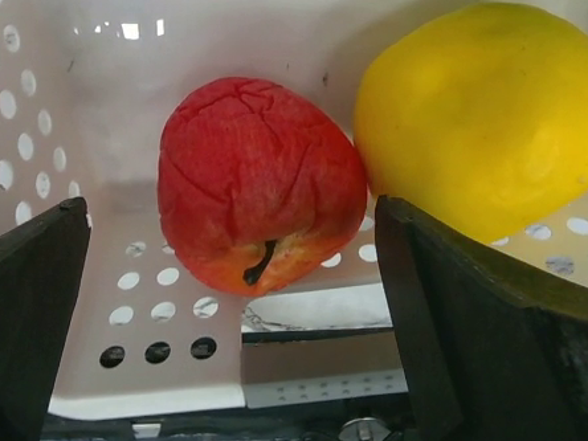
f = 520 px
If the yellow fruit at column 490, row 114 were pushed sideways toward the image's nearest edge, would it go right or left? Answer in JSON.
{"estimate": "right"}
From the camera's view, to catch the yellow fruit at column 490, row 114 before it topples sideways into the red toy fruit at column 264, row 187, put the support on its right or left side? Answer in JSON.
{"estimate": "left"}
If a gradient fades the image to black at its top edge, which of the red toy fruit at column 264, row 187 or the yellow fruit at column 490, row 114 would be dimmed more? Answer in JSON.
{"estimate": "the yellow fruit"}
